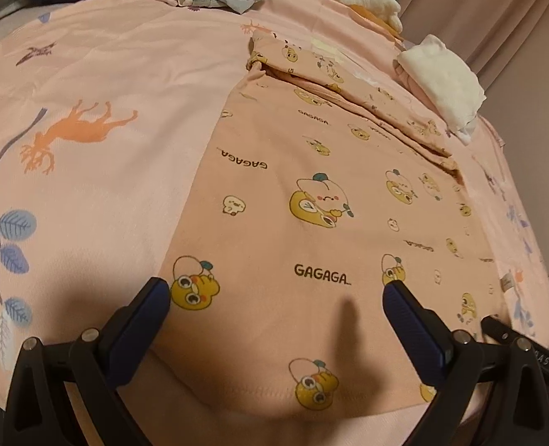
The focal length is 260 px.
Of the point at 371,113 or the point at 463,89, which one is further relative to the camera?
the point at 463,89

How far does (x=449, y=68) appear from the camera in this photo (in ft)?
1.560

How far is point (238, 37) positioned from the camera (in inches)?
11.49

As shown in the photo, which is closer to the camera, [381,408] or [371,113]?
[381,408]

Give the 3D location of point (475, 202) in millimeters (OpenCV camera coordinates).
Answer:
(341, -30, 335)

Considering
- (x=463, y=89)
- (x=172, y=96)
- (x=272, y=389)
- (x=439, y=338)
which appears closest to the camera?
(x=439, y=338)

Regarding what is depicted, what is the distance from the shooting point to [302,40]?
1.295 feet

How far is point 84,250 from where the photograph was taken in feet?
0.303

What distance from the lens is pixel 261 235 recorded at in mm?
133

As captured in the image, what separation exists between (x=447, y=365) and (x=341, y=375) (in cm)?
6.3

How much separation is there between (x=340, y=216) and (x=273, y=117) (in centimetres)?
10.2

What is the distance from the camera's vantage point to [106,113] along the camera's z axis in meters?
0.136

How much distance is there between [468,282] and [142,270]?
0.272m

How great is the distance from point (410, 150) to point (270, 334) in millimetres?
304

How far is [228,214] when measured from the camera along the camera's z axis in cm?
13.3

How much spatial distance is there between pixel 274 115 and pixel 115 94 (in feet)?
0.438

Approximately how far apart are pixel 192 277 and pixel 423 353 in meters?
0.097

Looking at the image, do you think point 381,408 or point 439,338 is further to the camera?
point 381,408

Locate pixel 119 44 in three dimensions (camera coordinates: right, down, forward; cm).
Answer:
(-16.7, -18.7, 18.5)

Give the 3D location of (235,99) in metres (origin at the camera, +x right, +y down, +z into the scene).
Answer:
(-0.034, -0.104, 0.196)

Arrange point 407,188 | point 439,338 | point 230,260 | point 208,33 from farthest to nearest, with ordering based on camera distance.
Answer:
point 208,33
point 407,188
point 230,260
point 439,338

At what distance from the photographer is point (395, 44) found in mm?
537

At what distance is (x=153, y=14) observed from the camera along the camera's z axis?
0.835 feet
